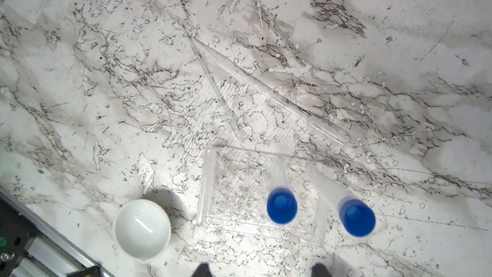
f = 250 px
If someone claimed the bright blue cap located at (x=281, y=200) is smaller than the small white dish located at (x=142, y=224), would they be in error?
No.
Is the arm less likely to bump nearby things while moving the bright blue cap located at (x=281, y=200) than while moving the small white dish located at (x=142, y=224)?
Yes.
